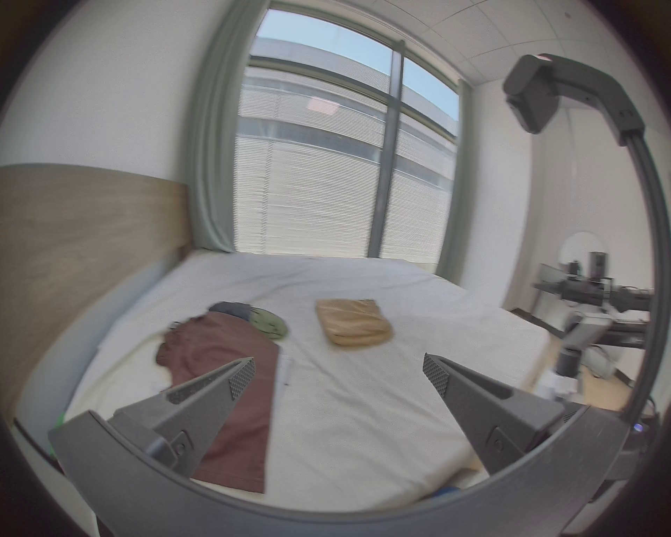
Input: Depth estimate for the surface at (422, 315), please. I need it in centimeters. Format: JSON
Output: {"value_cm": 74.5}
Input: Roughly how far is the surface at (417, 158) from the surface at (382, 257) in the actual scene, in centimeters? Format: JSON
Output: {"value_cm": 114.0}
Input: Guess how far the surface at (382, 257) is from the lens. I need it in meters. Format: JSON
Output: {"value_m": 1.834}
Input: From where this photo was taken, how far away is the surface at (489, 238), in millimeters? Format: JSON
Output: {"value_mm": 1604}
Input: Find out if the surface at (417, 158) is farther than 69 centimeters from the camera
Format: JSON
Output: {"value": true}
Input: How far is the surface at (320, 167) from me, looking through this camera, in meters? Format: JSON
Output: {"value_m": 1.412}
